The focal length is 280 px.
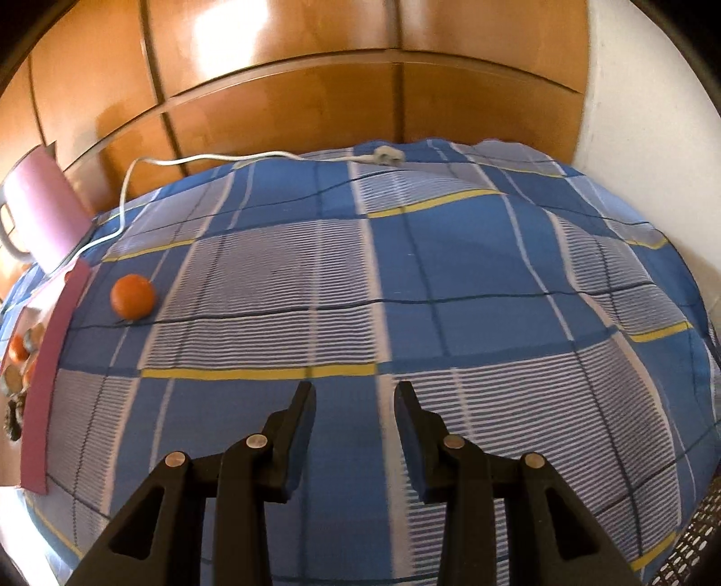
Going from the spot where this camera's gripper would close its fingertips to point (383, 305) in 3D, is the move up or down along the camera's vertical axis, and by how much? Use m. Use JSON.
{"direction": "up", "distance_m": 0.042}

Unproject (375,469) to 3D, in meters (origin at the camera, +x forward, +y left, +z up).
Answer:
(0.112, -0.010, -0.071)

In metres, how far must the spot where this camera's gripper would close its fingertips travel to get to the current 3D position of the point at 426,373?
0.040

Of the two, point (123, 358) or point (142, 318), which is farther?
point (142, 318)

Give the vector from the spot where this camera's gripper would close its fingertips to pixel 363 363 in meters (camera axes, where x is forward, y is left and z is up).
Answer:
(0.022, -0.004, 0.010)

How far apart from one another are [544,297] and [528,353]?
5.7 cm

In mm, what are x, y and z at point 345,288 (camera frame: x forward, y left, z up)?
(190, 6, 18)

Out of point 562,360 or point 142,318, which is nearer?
point 562,360

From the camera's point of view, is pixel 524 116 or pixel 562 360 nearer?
pixel 562 360

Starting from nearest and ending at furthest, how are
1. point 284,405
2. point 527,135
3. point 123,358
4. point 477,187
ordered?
point 284,405
point 123,358
point 477,187
point 527,135

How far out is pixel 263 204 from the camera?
0.912 ft

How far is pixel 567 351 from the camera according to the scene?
0.141 meters

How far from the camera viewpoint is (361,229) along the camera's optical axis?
232 millimetres

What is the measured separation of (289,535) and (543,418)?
0.140 meters

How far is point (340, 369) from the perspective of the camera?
0.150 metres

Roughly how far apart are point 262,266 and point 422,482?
196 millimetres

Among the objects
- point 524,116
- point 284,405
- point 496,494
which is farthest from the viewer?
point 524,116

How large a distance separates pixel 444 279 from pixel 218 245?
0.672 feet

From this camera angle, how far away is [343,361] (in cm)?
15.2

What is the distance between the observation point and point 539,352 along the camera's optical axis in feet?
0.471

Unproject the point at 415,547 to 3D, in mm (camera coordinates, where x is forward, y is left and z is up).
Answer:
(84, -26, -98)

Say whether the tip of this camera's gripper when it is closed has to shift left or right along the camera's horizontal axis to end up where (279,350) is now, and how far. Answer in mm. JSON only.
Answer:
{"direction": "left", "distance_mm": 46}

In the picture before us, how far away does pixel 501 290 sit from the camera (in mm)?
179

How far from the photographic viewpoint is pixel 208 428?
0.128 m

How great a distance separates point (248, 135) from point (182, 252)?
26.0cm

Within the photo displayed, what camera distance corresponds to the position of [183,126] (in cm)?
32.5

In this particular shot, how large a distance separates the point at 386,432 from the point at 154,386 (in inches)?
5.92
